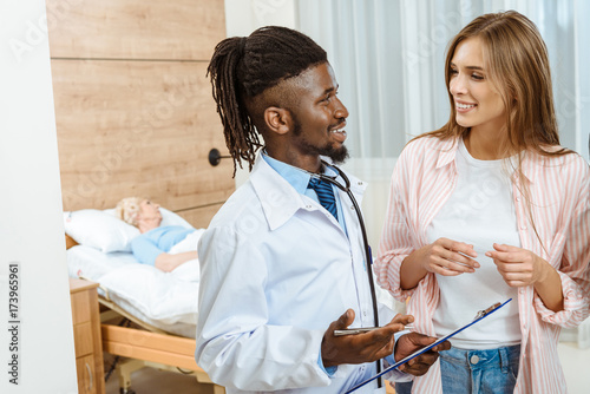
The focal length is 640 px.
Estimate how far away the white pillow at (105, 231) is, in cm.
297.1
